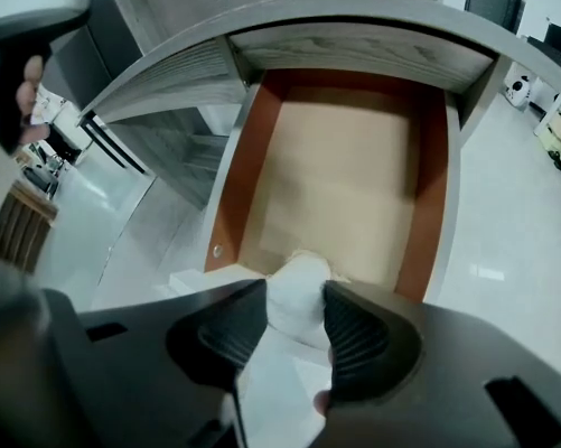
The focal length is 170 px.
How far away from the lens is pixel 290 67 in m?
0.121

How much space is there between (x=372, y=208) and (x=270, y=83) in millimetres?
173

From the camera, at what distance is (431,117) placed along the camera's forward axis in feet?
0.341

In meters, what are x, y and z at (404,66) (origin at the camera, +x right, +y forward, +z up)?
(0.095, 0.076, 0.121)

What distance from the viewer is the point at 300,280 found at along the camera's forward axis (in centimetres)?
9.9

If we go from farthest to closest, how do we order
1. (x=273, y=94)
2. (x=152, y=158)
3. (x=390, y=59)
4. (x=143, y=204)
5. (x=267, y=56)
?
(x=143, y=204) > (x=152, y=158) > (x=273, y=94) > (x=267, y=56) > (x=390, y=59)

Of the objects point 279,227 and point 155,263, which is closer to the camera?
point 279,227

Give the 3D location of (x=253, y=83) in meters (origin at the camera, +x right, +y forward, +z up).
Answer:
(-0.031, 0.137, 0.140)

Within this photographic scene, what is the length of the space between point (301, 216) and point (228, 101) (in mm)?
156

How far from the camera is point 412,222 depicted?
5.36 inches

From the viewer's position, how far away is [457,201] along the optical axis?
8.0 centimetres

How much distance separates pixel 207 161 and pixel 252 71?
2.139 ft

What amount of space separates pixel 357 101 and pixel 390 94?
0.141 ft

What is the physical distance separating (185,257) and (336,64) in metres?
1.001

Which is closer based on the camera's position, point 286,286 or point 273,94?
point 286,286

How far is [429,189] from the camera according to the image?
0.109m

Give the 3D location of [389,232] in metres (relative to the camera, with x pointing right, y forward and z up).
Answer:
(0.106, 0.147, -0.011)

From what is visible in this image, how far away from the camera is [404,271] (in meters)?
0.132

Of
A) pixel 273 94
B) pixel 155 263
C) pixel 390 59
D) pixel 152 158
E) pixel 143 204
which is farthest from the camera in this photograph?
pixel 155 263

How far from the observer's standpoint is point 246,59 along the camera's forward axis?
0.118 m

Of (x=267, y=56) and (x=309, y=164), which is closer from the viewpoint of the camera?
(x=267, y=56)

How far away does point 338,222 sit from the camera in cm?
16.4

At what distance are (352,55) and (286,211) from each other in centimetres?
16.0
